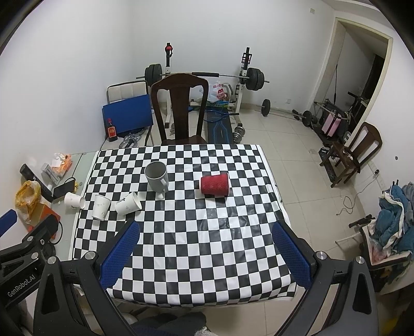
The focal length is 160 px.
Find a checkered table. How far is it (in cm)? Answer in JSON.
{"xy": [207, 233], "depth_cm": 52.4}
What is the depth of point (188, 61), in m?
1.733
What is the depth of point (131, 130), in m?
1.272
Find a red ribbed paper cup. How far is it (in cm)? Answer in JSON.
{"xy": [215, 185], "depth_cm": 56.7}
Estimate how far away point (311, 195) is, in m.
1.484
